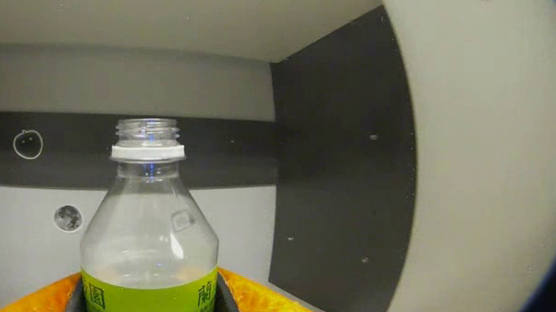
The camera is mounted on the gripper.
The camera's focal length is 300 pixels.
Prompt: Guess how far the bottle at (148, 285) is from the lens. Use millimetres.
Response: 92 mm from the camera.

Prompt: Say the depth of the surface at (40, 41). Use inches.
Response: I'd say 10.3 in.

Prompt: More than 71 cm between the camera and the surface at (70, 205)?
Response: No.

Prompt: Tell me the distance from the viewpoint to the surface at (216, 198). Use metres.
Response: It's about 0.399 m away.

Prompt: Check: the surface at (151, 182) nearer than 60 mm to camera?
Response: No.

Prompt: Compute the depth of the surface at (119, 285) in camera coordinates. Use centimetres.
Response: 8.9 cm.

